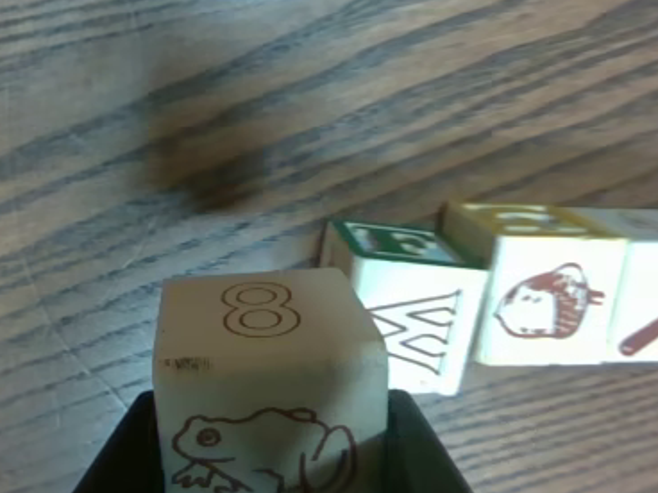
**Question:** what is distance of the surface at <260, 386> to the camera
Tell me briefly.
**Answer:** Roughly 7.4 centimetres from the viewpoint.

**Question:** what is distance of the surface at <422, 143> to the camera
Tell me briefly.
**Answer:** Roughly 14.5 centimetres from the viewpoint.

**Question:** what is distance of the surface at <574, 70> to the camera
Tell me briefly.
**Answer:** Roughly 14.7 centimetres from the viewpoint.

**Question:** what is distance of the surface at <16, 167> to the camera
Tell me briefly.
**Answer:** Roughly 12.6 centimetres from the viewpoint.

**Question:** what is distance of the surface at <34, 4> to the camera
Tell me briefly.
**Answer:** Roughly 11.6 centimetres from the viewpoint.

**Question:** what is distance of the surface at <372, 99> to the camera
Tell me briefly.
**Answer:** Roughly 13.9 centimetres from the viewpoint.

**Question:** Distance between the surface at <574, 70> and the surface at <260, 386> please
Tell me briefly.
**Answer:** Looks like 11.7 centimetres.

**Question:** Can you tell if the surface at <68, 156> is more than 9.2 centimetres away from the camera? True or false?
**Answer:** true

